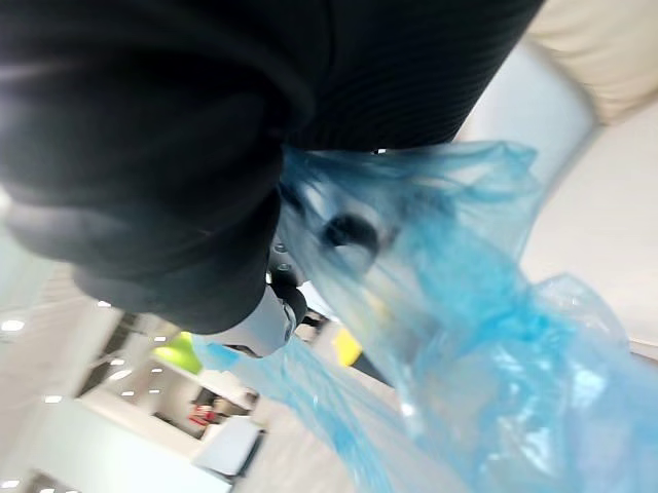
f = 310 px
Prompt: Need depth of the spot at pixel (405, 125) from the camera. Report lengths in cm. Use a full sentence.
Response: From the lens, the spot at pixel (405, 125) is about 7.9 centimeters away.

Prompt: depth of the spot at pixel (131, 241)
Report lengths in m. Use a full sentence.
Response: The camera is separated from the spot at pixel (131, 241) by 0.054 meters.

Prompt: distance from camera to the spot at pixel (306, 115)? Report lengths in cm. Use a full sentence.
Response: From the viewpoint of this photo, the spot at pixel (306, 115) is 6.1 centimeters away.

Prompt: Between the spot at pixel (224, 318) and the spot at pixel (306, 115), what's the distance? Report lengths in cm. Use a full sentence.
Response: The estimated distance from the spot at pixel (306, 115) to the spot at pixel (224, 318) is 5.5 centimeters.

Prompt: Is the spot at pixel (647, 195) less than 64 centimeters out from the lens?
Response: yes

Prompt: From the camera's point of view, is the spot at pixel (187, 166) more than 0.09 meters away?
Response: no

